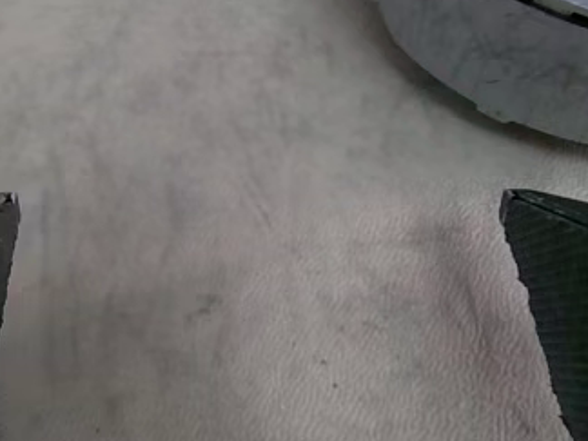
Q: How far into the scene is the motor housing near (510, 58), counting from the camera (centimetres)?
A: Roughly 10.0 centimetres
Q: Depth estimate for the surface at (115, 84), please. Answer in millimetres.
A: Roughly 117 millimetres
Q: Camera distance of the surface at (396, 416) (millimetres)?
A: Roughly 93 millimetres
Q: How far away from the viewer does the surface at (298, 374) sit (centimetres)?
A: Roughly 9.5 centimetres
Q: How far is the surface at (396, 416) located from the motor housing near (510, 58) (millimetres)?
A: Roughly 49 millimetres
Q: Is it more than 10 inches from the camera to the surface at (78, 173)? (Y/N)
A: N
